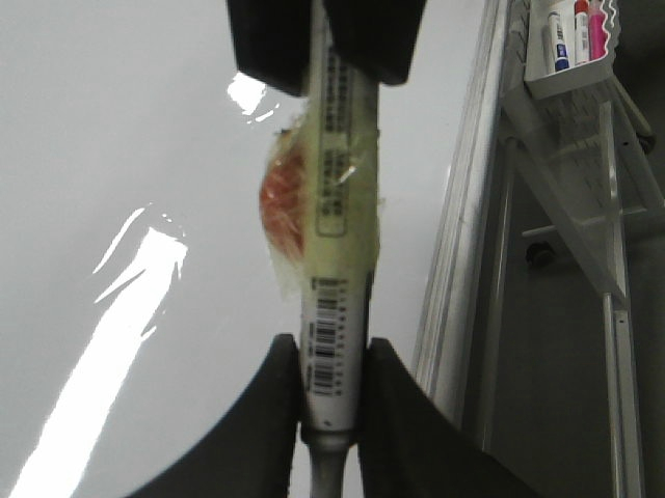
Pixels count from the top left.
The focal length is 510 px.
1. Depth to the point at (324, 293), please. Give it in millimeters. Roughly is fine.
Roughly 98 mm from the viewpoint.
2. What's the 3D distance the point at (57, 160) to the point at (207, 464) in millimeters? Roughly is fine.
roughly 240 mm
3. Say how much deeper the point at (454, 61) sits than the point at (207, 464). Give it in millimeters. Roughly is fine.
Around 295 mm deeper.
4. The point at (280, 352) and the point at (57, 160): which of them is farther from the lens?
The more distant is the point at (57, 160).
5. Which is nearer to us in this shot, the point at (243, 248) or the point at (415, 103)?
The point at (243, 248) is in front.
